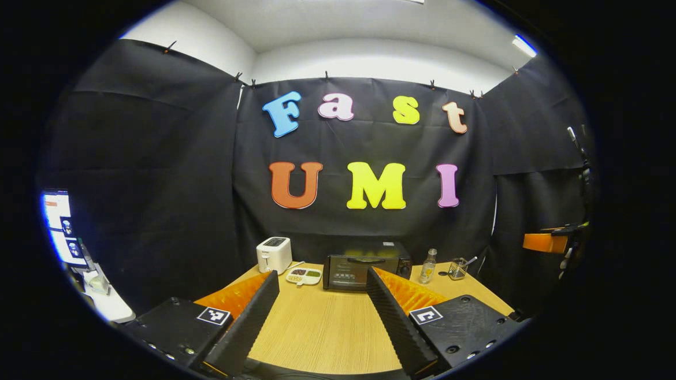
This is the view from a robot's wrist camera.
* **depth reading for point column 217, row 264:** 31.0 inches.
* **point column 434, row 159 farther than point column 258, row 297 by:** 34.7 inches.
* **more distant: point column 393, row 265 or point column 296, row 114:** Point column 296, row 114.
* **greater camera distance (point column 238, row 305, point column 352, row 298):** Point column 352, row 298.
